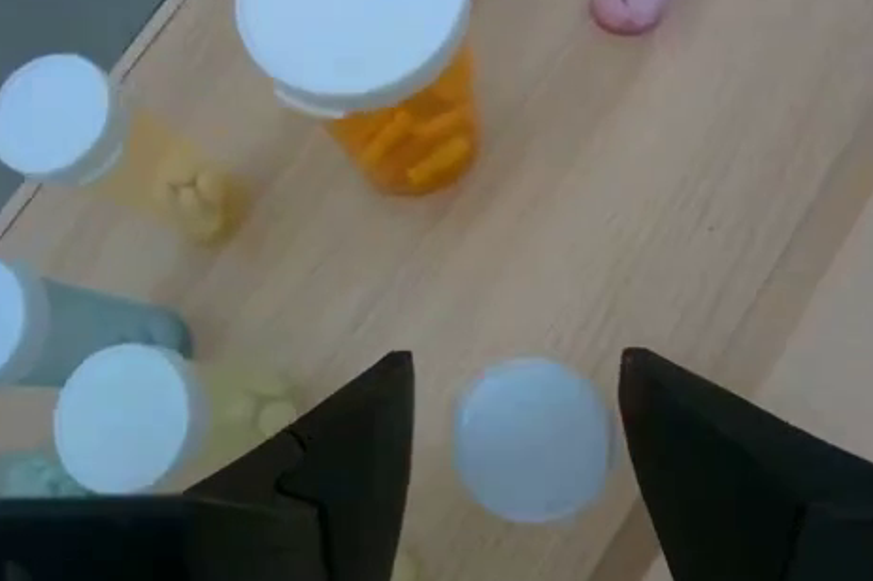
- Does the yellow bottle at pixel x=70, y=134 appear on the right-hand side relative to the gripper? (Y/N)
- N
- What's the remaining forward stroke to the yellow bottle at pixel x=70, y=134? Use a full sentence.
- Ignoring sideways offset, the yellow bottle at pixel x=70, y=134 is ahead of the fingertips along the gripper's pointing direction by 2.6 centimeters.
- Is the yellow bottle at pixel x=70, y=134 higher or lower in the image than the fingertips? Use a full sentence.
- In the image, the yellow bottle at pixel x=70, y=134 appears higher than the fingertips.
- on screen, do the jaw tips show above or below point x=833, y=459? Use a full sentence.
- In the image, the jaw tips are above point x=833, y=459.
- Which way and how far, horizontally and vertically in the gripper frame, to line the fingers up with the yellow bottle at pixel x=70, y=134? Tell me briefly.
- It's 8.8 centimeters to the left and 4.0 centimeters up.
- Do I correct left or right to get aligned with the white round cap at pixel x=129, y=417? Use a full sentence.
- Horizontally, the white round cap at pixel x=129, y=417 is offset from the gripper to the left.
